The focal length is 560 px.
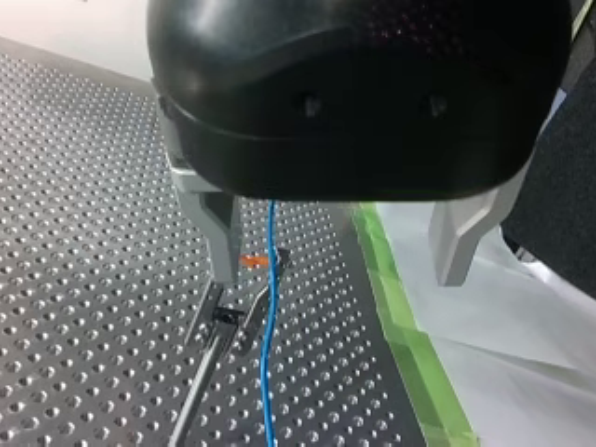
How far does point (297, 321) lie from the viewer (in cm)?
49.4

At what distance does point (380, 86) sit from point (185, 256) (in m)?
0.46

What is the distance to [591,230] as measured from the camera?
0.81 metres

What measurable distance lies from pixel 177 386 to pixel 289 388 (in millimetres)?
85

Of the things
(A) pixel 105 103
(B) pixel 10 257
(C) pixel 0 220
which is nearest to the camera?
(B) pixel 10 257

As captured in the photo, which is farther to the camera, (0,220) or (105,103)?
(105,103)

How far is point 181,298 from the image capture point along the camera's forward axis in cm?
46.8

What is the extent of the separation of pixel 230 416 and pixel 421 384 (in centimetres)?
18.4

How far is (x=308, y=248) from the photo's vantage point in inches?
23.88

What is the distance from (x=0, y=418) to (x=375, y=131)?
32.4 centimetres

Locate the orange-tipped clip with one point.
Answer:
(252, 261)

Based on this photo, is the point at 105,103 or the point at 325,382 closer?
the point at 325,382

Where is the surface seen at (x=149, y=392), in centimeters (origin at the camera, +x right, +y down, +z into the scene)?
(-9.8, 11.2, 37.3)

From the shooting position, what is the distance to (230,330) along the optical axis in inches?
10.73

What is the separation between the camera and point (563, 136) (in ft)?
2.83

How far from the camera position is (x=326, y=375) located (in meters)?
0.45

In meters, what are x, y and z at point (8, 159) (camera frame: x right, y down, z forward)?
(-0.277, -0.061, 0.545)

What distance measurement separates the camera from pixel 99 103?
0.73 meters
